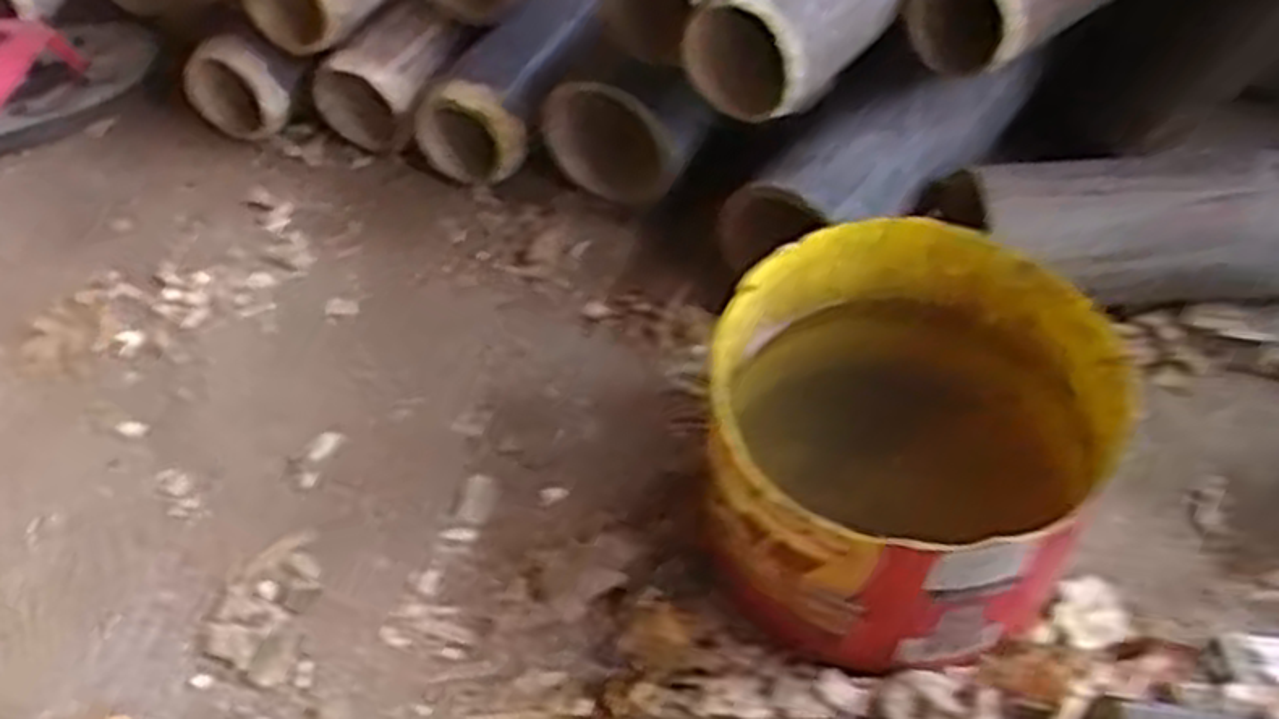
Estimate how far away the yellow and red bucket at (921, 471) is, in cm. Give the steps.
Edges: (921, 217), (921, 666)
True span ≈ 17.2 cm
Span in the image = 666 - 217 = 449 px
Focal length ≈ 1240 px
Distance from the camera = focal length * true span / span in the image = 1240 * 17.2 / 449 = 47.5 cm
